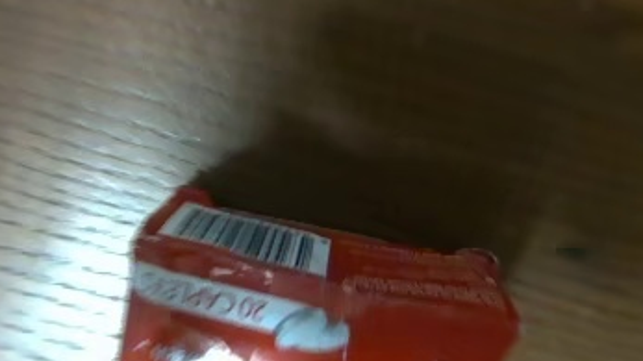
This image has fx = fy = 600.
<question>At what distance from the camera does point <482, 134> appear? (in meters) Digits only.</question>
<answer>0.129</answer>
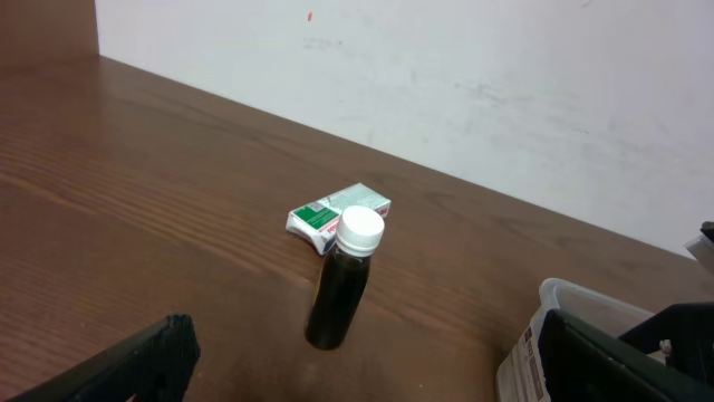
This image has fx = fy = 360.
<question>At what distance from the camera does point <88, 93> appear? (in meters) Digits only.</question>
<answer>0.511</answer>
